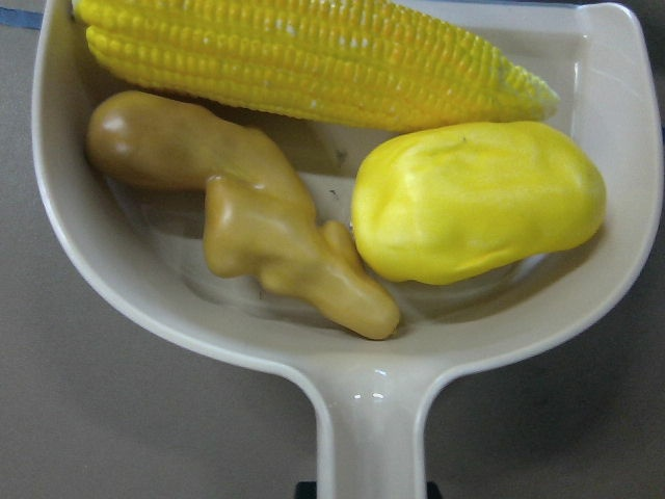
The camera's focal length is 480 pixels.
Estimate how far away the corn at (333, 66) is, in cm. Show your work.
True span ≈ 14.9 cm
Edges: (103, 66), (517, 66)
Span in the image = 517 - 103 = 414 px
Distance from the camera = focal length × true span / span in the image = 480 × 14.9 / 414 = 17.3 cm
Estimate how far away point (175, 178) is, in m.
0.17
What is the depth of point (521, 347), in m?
0.16
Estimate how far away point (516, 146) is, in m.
0.17
